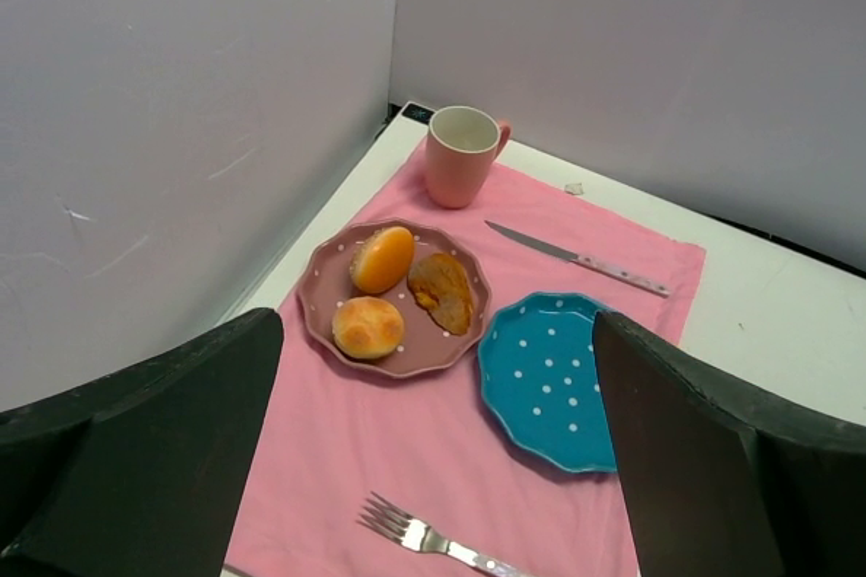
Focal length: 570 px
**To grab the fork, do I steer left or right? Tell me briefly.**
Left!

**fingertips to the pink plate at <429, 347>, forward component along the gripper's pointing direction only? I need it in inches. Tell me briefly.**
Approximately 8.2 inches.

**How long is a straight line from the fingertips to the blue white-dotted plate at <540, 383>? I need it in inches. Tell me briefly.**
approx 17.3 inches

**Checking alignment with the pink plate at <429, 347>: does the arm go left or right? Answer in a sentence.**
Pretty sure it's left.

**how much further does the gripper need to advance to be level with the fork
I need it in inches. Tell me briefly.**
About 1.9 inches along the axis.

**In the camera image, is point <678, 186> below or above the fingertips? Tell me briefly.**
Point <678, 186> appears above the fingertips in the camera image.

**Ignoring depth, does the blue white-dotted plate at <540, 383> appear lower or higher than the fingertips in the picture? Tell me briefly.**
In the picture, the blue white-dotted plate at <540, 383> appears lower than the fingertips.

